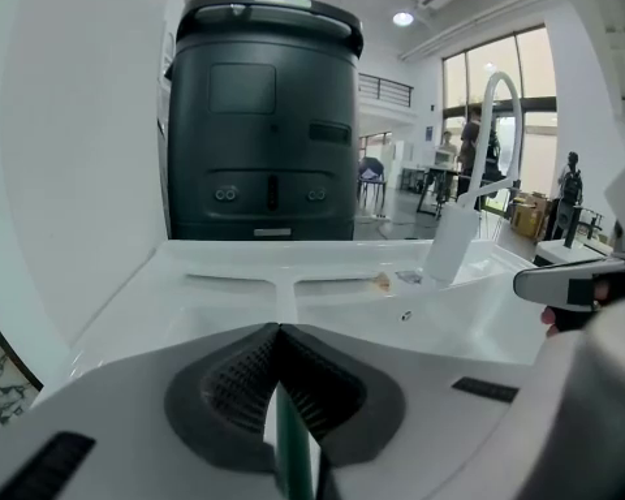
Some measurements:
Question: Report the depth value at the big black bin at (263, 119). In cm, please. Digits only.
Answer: 37.7

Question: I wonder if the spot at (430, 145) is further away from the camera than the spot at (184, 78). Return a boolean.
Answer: true

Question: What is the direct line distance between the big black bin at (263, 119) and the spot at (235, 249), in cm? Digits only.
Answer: 31.5

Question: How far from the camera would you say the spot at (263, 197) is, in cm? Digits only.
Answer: 45.6

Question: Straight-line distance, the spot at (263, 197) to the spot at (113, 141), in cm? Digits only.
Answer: 34.3

